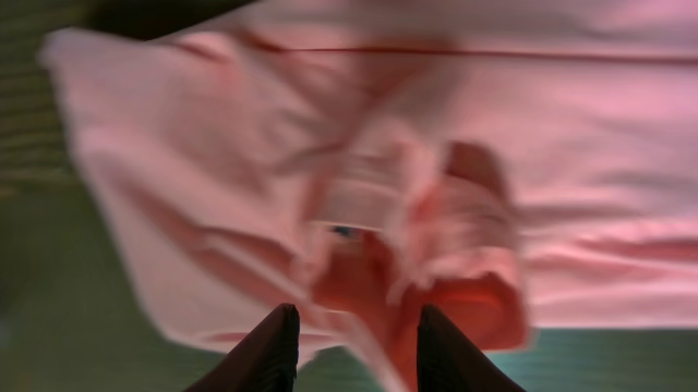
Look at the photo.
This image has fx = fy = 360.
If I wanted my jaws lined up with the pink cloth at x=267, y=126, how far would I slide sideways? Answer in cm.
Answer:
Probably 4.2 cm to the left.
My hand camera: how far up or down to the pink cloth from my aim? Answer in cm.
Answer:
That's 2.5 cm up, gripper frame.
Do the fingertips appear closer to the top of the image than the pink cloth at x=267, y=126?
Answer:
Nope.
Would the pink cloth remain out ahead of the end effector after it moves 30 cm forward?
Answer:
nope
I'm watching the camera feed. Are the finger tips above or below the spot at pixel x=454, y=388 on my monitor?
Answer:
In the photo, the finger tips are above the spot at pixel x=454, y=388.
